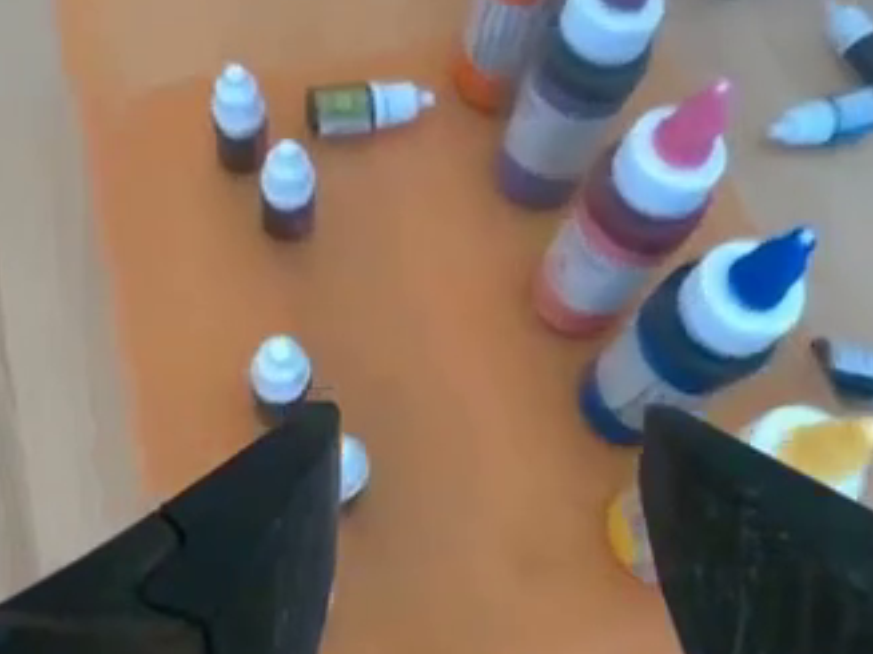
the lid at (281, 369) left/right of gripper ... left
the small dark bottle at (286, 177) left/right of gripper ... left
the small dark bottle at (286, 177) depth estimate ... 278 mm
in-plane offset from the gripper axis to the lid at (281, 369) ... 47 mm to the left / 47 mm down
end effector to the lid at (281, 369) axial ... 133 mm
